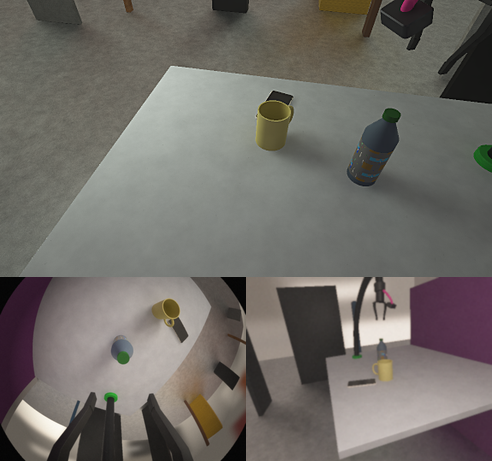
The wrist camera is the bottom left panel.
how much to move the arm left or right and up or down so it lines up with the bottle
[cm]
Answer:
left 0.4; up 2.1
Which way to the phone from the tool tip, left or right?
Answer:
right
Is the mug left or right of the gripper, and by how much (cm)?
Answer:
right 20.1
